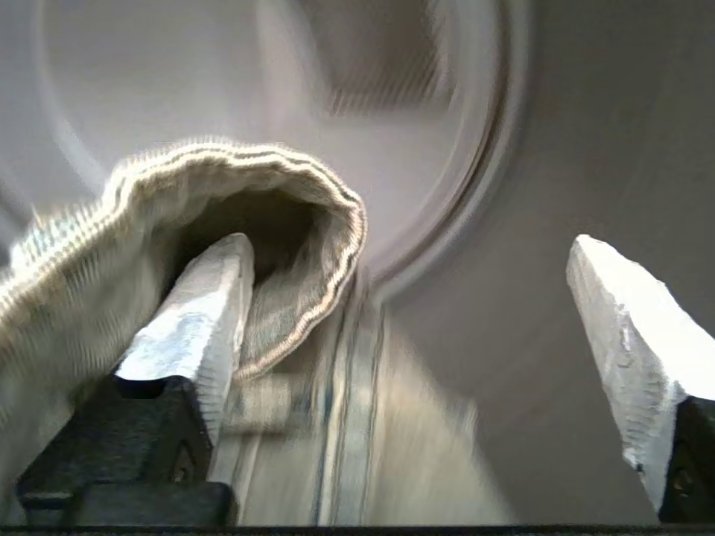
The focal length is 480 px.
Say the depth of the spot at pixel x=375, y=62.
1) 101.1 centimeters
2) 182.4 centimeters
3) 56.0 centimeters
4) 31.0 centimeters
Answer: 3
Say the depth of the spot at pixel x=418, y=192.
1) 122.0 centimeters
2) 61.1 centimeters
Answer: 2
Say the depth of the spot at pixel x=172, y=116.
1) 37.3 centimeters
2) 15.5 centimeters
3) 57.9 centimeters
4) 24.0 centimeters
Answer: 3
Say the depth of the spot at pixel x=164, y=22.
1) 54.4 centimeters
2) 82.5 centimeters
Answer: 1
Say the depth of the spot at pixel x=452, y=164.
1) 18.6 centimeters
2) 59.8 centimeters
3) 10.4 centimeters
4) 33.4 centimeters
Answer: 2
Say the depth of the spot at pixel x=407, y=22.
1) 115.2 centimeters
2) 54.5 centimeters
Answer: 2
